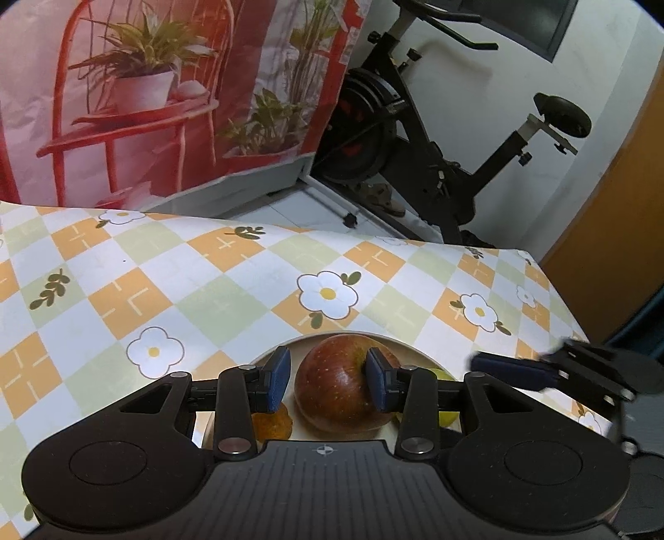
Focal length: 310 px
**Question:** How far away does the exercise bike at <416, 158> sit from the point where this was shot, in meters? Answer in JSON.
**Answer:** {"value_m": 1.039}

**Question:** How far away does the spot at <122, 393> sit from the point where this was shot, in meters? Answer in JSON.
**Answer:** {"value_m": 0.163}

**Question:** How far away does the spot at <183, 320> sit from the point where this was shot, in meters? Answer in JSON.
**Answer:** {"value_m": 0.217}

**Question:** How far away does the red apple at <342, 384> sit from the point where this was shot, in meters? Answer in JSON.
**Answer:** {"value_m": 0.145}

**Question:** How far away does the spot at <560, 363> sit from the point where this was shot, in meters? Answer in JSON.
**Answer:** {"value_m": 0.138}

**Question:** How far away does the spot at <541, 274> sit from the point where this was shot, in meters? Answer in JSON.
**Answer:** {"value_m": 0.444}

